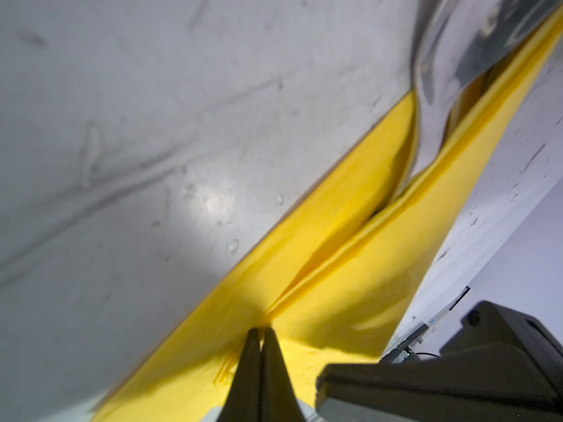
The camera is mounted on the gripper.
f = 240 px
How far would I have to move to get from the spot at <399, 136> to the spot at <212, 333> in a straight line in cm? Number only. 8.1
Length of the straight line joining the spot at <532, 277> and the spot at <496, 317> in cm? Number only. 59.6
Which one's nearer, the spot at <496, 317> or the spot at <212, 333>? spot at <212, 333>
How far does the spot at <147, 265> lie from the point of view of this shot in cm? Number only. 5.1
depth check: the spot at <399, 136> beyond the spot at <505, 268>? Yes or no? no
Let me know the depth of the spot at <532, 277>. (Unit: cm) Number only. 53.8
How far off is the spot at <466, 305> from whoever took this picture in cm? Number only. 64.6
